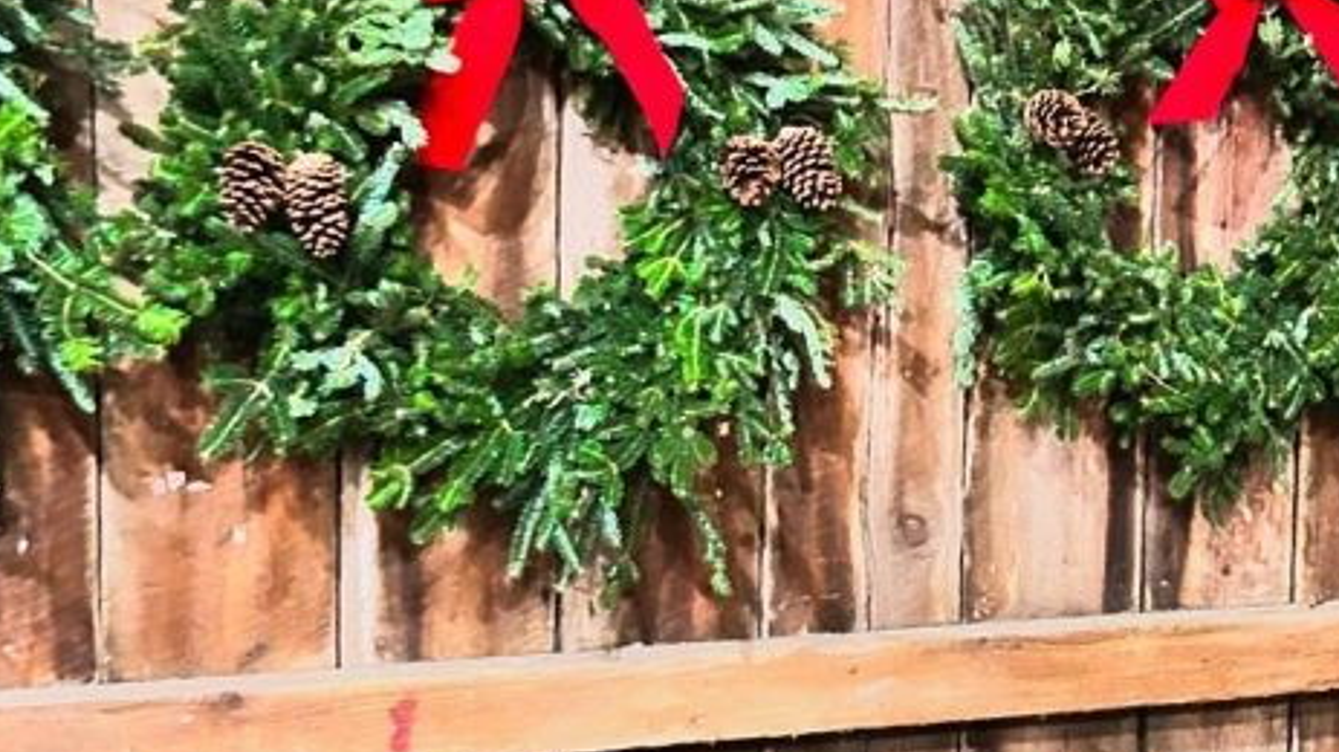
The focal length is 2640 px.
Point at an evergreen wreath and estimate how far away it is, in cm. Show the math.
Location: (438, 336)
Edge pixels: (154, 41), (822, 371)
Size in the image = sqrt((822 - 154)^2 + (371 - 41)^2) = 745 px
Physical size: about 52.2 cm
Distance from the camera = focal length * physical size / size in the image = 2640 * 52.2 / 745 = 185.0 cm
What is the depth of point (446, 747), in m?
1.885
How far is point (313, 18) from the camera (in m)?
1.781
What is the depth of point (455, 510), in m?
1.877
